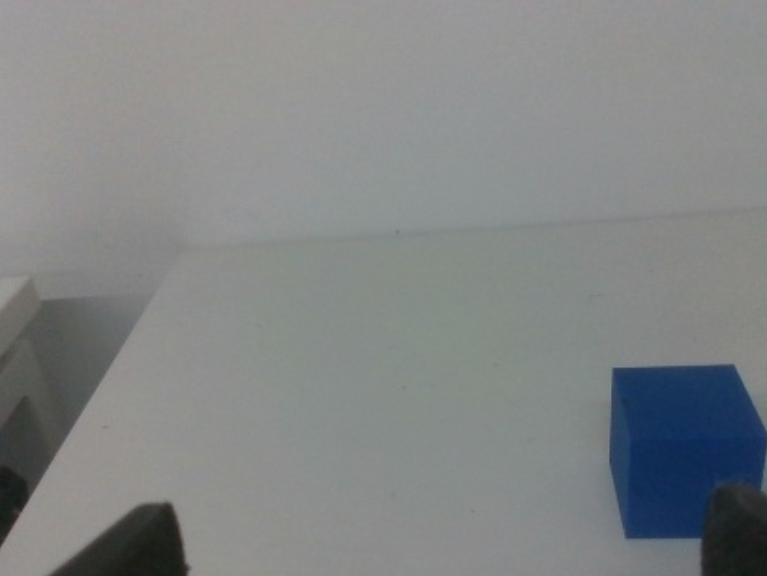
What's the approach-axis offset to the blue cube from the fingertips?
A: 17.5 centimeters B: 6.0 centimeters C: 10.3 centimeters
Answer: A
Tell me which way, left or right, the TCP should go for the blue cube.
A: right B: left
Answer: A
